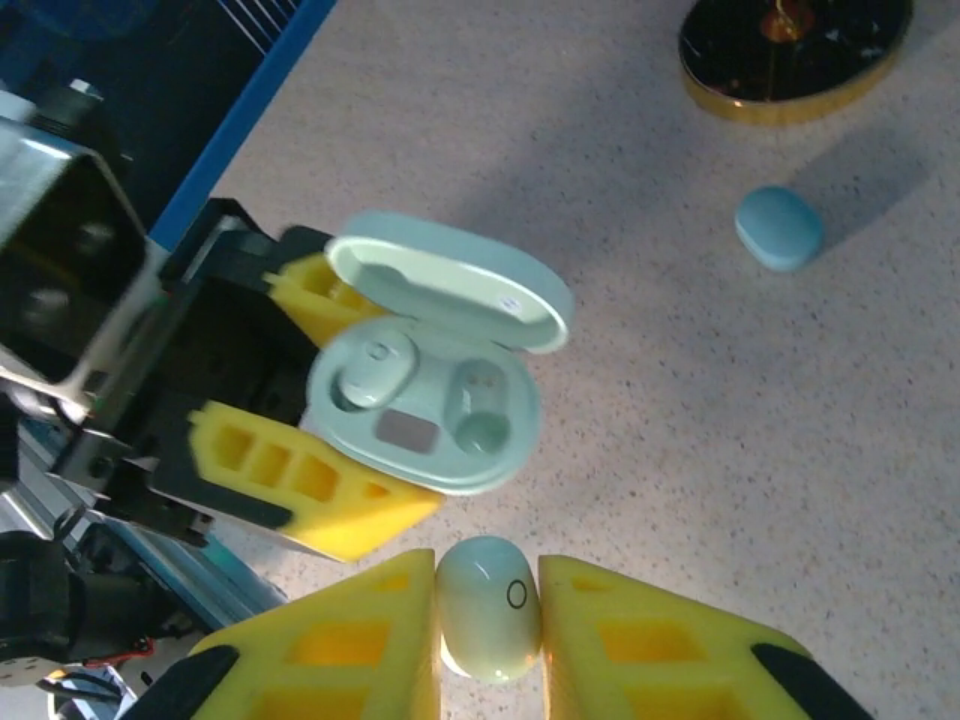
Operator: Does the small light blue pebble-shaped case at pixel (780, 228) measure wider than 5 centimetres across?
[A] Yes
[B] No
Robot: A
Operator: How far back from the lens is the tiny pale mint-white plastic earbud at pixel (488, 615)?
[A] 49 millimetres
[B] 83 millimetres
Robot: B
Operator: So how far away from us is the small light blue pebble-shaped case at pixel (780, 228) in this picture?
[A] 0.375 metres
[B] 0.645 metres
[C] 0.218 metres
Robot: A
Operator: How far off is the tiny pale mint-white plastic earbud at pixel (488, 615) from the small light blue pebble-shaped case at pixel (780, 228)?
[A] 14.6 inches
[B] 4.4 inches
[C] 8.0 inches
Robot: A
